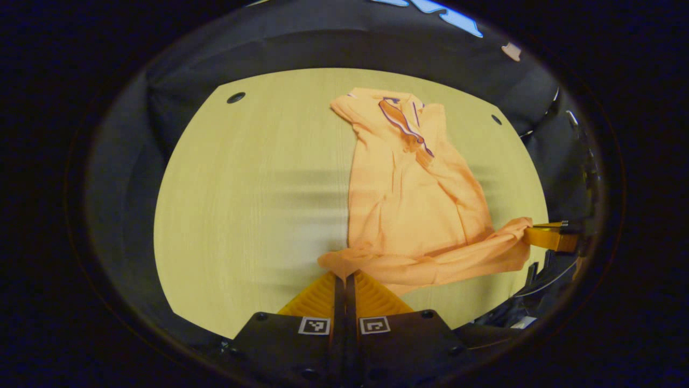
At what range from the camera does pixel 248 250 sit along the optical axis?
0.935 feet

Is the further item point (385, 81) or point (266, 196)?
point (385, 81)

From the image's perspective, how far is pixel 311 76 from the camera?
51.6cm

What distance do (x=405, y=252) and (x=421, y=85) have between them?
0.75 metres

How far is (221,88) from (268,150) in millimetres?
644

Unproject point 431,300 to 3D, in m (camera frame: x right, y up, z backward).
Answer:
(0.172, -0.232, -0.250)

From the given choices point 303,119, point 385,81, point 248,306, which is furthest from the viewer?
point 385,81

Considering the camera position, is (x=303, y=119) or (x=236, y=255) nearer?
(x=236, y=255)

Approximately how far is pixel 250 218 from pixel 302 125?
0.29m

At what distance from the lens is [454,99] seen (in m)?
0.53

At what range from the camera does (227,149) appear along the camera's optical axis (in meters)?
0.38

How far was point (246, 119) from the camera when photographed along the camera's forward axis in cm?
41.7

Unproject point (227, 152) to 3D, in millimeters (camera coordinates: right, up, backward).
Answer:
(-315, 139, -372)

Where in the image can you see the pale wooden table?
[242,215]

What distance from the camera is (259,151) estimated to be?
0.37 m

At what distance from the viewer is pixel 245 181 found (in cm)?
34.1

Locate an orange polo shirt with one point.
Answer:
(414, 199)

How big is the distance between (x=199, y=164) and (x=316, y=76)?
557 mm

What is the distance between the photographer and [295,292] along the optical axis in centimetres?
25.9
